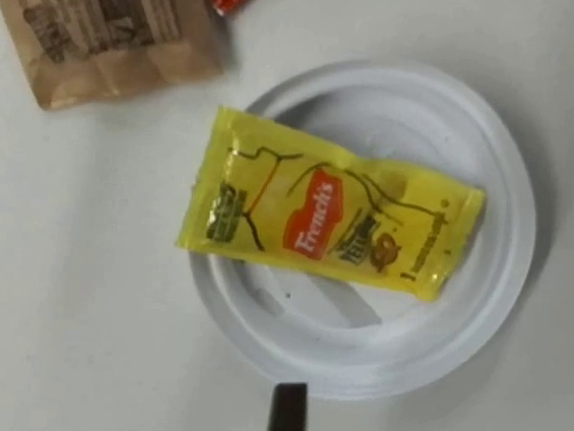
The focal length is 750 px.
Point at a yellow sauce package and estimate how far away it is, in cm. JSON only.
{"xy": [316, 210], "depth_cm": 19.6}
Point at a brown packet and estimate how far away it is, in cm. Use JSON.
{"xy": [104, 12], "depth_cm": 18.1}
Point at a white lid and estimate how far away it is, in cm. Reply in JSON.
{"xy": [366, 343], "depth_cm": 22.2}
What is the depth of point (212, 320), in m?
0.223
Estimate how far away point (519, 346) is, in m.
0.236
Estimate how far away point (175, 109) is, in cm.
19.8
